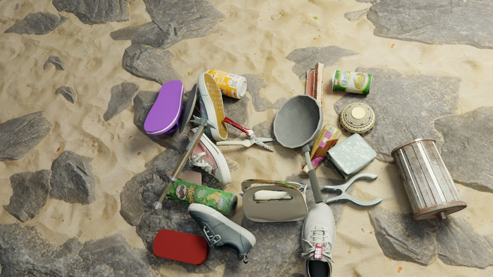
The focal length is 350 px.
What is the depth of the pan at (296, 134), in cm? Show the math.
Edge pixels: (316, 100), (315, 202)
Physical size parallel to the image plane ≈ 31.3 cm
Apparent size = sqrt((316 - 315)^2 + (202 - 100)^2) = 102 px
Distance = focal length * physical size / apparent size = 350 * 31.3 / 102 = 107.4 cm
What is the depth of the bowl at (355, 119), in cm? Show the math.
Edge pixels: (338, 119), (375, 119)
Physical size parallel to the image plane ≈ 11.6 cm
Apparent size = 375 - 338 = 37 px
Distance = focal length * physical size / apparent size = 350 * 11.6 / 37 = 109.7 cm
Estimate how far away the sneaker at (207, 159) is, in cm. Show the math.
Edge pixels: (187, 135), (231, 180)
Physical size parallel to the image plane ≈ 20.3 cm
Apparent size = sqrt((231 - 187)^2 + (180 - 135)^2) = 63 px
Distance = focal length * physical size / apparent size = 350 * 20.3 / 63 = 112.8 cm
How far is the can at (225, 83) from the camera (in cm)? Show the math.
Edge pixels: (206, 72), (246, 82)
Physical size parallel to the image plane ≈ 14.6 cm
Apparent size = sqrt((246 - 206)^2 + (82 - 72)^2) = 41 px
Distance = focal length * physical size / apparent size = 350 * 14.6 / 41 = 124.6 cm
